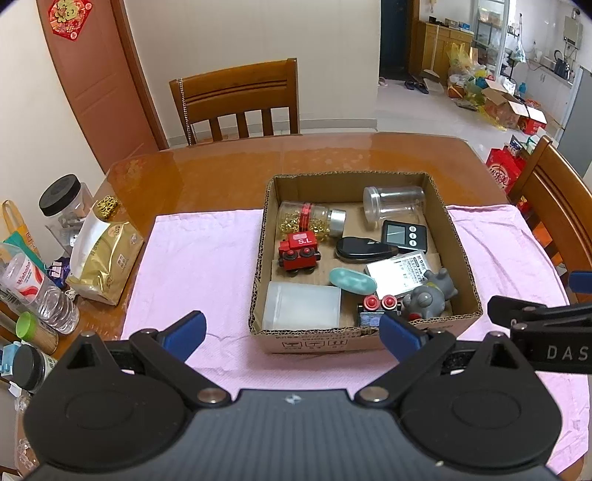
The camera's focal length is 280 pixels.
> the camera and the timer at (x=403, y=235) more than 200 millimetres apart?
yes
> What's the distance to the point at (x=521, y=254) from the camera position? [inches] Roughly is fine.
Somewhere near 14 inches.
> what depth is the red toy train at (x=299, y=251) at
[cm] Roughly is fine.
Maybe 35 centimetres.
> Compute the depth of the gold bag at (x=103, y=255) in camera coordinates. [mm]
That's 353 millimetres.
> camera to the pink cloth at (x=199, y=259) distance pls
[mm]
406 millimetres or so.
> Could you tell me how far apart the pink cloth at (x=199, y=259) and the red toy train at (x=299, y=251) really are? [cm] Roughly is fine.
16 centimetres
